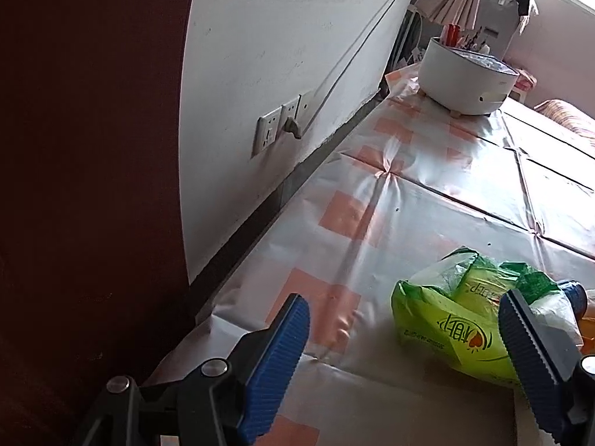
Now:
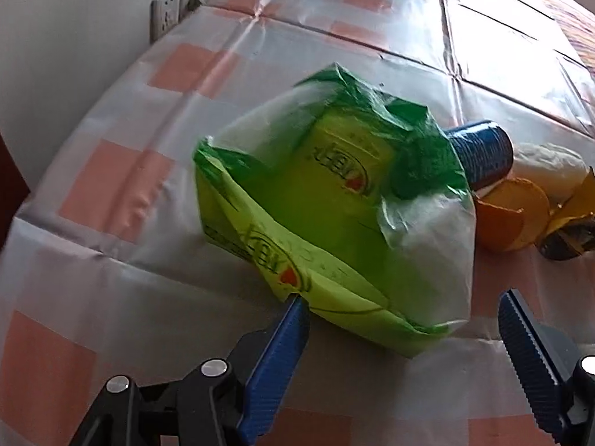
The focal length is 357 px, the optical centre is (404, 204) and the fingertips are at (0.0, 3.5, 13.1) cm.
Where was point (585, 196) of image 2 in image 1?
out of view
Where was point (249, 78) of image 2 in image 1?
[397, 232]
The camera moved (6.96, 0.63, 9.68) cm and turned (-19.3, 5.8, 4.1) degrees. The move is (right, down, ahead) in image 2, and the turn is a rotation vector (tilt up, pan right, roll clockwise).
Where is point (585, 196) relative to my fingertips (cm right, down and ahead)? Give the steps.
Same point in image 1: out of view, so can't triangulate
Estimated depth ≈ 24.1 cm
Right of the camera ≈ 13.5 cm
Down from the camera ≈ -0.6 cm
From the fingertips = (right, down, depth) − fingertips = (13.5, -0.6, 24.1) − (0.0, 3.5, 13.1) = (13.5, -4.1, 11.0) cm
Would closing now pinch that exact spot? no
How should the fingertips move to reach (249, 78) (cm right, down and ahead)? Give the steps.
Same point in image 1: (397, 232)
Lens distortion: too large to triangulate
Estimated depth ≈ 22.6 cm
Right of the camera ≈ -11.1 cm
Down from the camera ≈ -9.1 cm
From the fingertips = (right, down, depth) − fingertips = (-11.1, -9.1, 22.6) − (0.0, 3.5, 13.1) = (-11.1, -12.6, 9.5) cm
Would closing now pinch that exact spot? no
